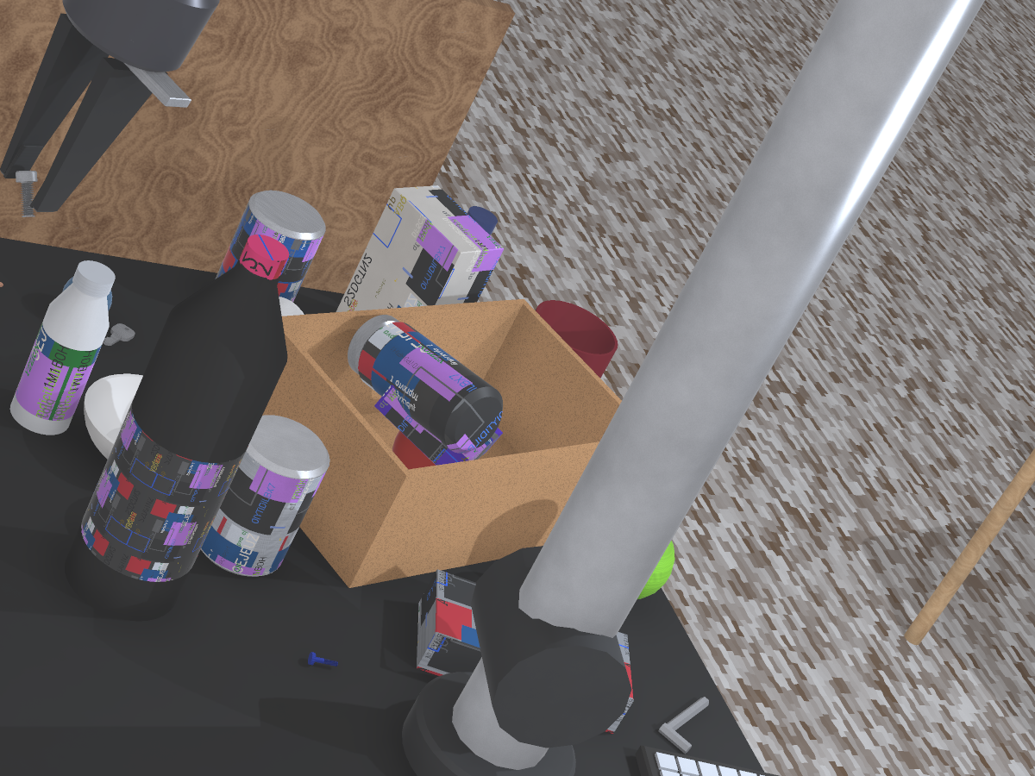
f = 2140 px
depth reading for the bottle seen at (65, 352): 166 centimeters
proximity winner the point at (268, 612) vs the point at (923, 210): The point at (268, 612)
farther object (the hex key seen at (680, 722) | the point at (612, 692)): The hex key seen at (680, 722)
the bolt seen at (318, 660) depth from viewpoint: 162 centimeters
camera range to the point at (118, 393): 175 centimeters
